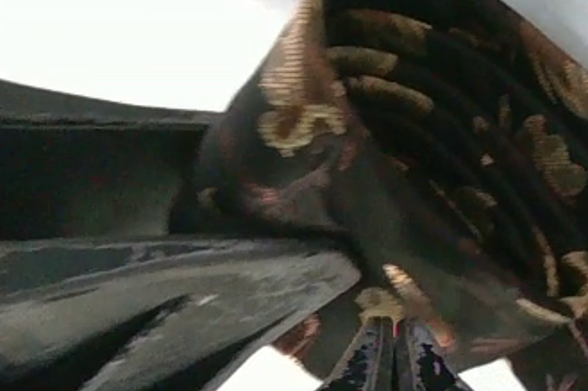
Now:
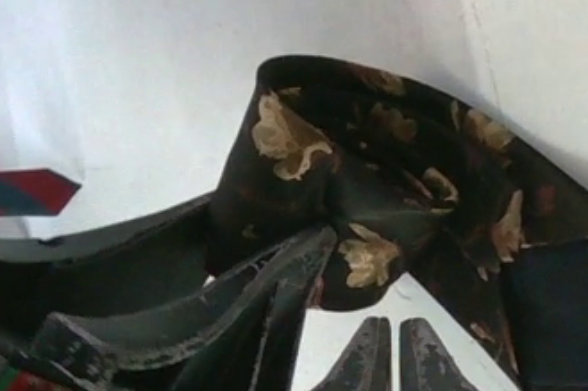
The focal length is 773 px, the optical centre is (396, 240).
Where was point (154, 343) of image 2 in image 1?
moved
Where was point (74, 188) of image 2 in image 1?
hidden
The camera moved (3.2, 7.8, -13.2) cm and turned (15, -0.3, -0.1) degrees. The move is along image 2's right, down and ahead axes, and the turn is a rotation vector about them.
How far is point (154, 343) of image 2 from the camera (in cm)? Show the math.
Match in image 1: it moved, so can't triangulate
Depth ≈ 19.3 cm
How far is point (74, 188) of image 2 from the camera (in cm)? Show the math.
Match in image 1: hidden, so can't triangulate
Depth ≈ 46.8 cm
